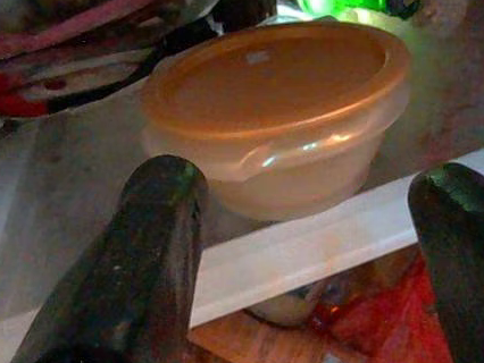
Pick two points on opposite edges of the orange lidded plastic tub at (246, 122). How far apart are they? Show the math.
True span ≈ 11.1 cm
Edges: (144, 125), (397, 118)
Span in the image = √((397 - 144)² + (125 - 118)²) = 253 px
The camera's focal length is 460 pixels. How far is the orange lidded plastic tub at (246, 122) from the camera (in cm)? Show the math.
Depth = focal length × true span / span in the image = 460 × 11.1 / 253 = 20.2 cm
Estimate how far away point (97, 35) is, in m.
0.354
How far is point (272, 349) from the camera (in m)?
0.326
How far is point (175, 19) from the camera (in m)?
0.355
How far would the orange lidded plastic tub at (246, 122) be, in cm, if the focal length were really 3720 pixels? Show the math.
Depth = focal length × true span / span in the image = 3720 × 11.1 / 253 = 163.2 cm
